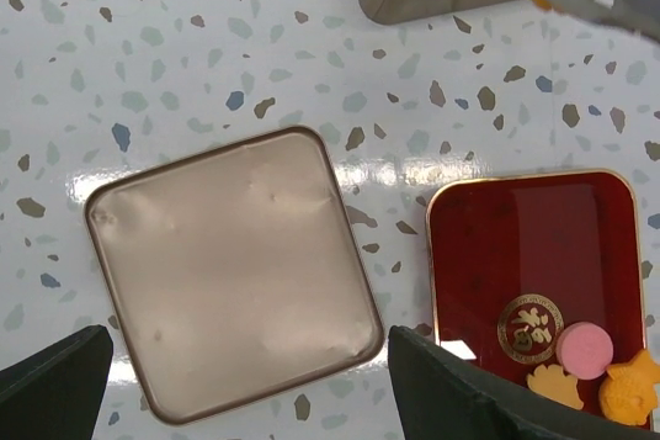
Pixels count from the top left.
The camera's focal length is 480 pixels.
[request] Swinging the camera left or right would put the pink cookie at (584, 345) farther from the centre of view. Which is it?
[reply] left
[request] Could the gripper sweep through the whole right half of the photo and hit the pink cookie at (584, 345)?
[reply] yes
